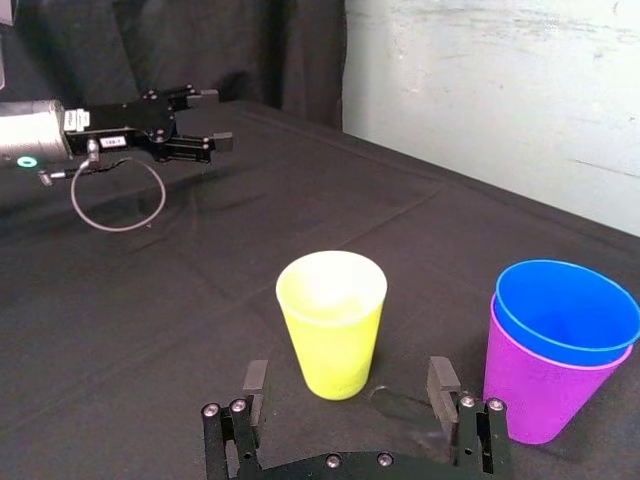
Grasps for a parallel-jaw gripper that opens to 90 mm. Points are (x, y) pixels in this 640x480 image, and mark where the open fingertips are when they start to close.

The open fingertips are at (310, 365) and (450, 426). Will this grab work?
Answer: No

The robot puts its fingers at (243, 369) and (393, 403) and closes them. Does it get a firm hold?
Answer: No

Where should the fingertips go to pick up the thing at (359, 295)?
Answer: [[265, 323], [402, 316]]

